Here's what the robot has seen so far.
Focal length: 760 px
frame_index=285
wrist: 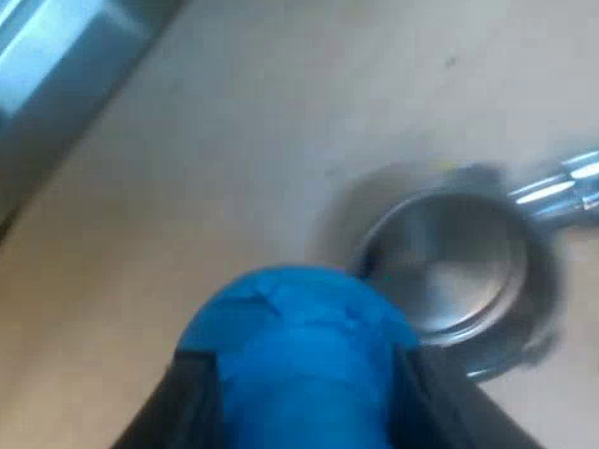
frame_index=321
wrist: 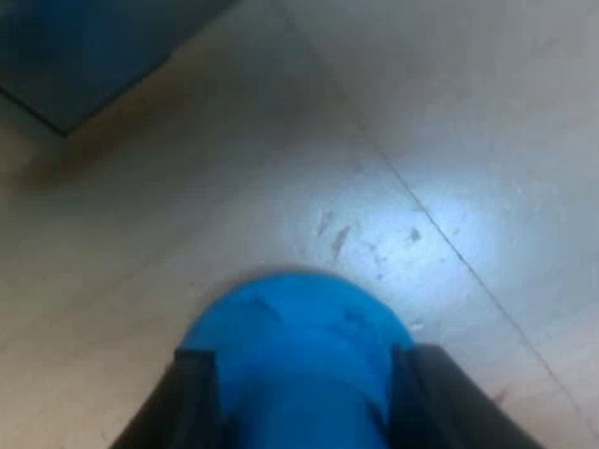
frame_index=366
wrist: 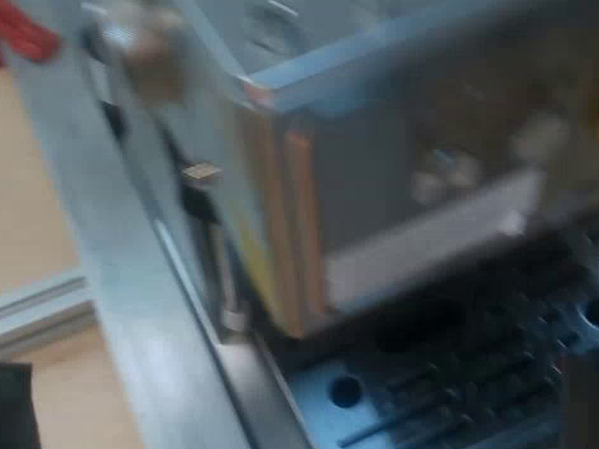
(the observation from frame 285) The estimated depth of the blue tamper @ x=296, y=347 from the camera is 0.121 meters.
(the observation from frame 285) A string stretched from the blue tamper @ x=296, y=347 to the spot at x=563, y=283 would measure 0.147 meters.
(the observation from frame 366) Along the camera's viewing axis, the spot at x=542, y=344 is 0.410 meters out.
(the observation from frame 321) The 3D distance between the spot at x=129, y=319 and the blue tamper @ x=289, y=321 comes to 0.037 meters.
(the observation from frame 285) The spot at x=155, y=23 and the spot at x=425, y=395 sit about 0.166 meters from each other.
